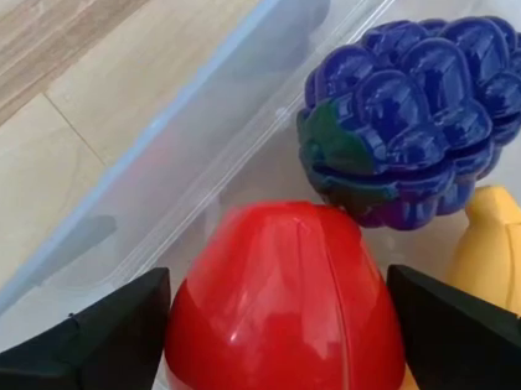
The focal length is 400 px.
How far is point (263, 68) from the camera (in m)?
0.118
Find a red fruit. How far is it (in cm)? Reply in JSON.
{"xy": [280, 322], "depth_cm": 7.7}
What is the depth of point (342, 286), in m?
0.080
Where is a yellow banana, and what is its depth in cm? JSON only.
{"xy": [516, 274], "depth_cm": 9.7}
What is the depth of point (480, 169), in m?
0.090
